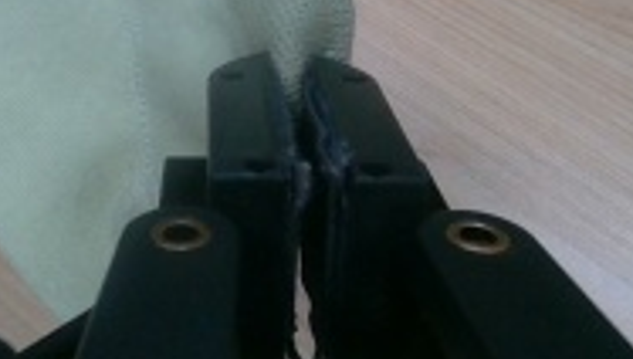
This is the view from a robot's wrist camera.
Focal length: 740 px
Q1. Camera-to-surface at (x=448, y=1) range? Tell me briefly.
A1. 27.3 cm, roughly.

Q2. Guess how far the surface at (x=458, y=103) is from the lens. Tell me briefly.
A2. Roughly 26.1 cm.

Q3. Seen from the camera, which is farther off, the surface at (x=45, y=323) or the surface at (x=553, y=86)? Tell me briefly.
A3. Farther: the surface at (x=553, y=86)

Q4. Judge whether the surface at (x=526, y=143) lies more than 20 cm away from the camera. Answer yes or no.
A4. Yes

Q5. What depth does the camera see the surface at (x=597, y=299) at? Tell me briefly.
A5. Somewhere near 24.7 cm.

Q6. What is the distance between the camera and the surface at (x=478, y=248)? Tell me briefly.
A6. About 7.2 cm from the camera.

